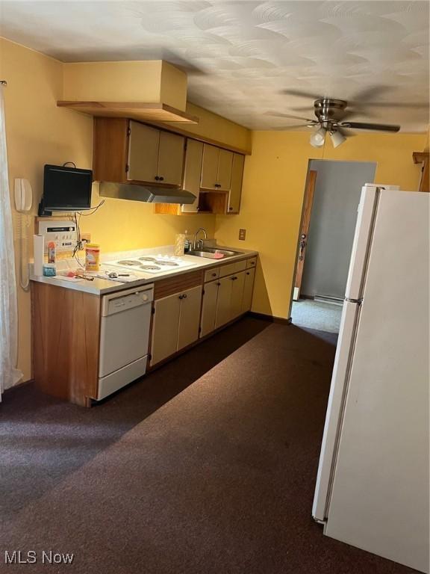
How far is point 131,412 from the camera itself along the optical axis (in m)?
3.02

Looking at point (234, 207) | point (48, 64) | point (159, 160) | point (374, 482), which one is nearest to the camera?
point (374, 482)

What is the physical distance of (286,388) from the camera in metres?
3.67

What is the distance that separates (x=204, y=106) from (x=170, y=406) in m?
2.95

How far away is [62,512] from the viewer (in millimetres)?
2061

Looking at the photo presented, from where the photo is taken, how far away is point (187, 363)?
3.97 meters

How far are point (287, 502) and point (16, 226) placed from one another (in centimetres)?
246

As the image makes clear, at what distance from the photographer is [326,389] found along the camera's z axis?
3723mm

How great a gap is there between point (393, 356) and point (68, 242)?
2.46 m

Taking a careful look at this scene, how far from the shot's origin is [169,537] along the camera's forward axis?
198 centimetres

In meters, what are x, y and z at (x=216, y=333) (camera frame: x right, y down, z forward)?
(0.02, 0.54, 4.88)

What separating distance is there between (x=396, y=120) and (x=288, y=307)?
8.31ft

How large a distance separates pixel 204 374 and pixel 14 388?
1.54 m

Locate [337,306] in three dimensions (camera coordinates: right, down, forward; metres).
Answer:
(2.01, 0.33, 6.92)

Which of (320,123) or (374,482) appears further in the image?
(320,123)

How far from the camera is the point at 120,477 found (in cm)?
233

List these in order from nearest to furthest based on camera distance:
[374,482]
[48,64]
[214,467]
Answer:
1. [374,482]
2. [214,467]
3. [48,64]

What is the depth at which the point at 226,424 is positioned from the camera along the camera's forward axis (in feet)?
9.82

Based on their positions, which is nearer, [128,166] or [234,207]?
[128,166]

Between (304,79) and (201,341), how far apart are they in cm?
267

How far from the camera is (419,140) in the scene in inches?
185

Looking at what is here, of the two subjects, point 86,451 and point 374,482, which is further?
point 86,451

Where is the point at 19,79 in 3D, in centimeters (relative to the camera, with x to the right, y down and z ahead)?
(-129, -136, 277)
